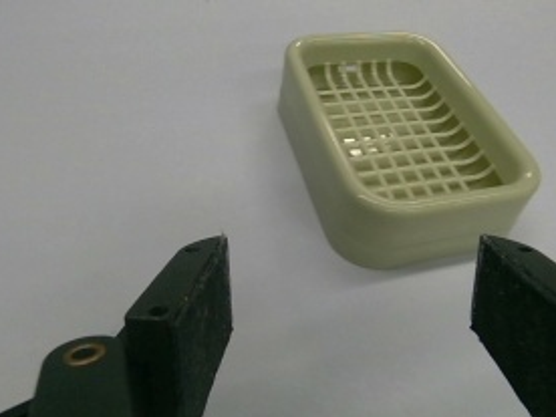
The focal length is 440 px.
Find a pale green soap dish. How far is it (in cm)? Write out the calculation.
Pixel: (420, 168)
Opposite edges: (305, 175), (489, 105)
Span in pixels = sqrt((489 - 305)^2 + (175 - 105)^2) = 197 px
True span: about 9.0 cm
Distance = focal length * true span / span in pixels = 440 * 9.0 / 197 = 20.1 cm
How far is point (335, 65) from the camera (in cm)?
22.5
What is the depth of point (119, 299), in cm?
15.4
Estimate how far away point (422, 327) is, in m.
0.16
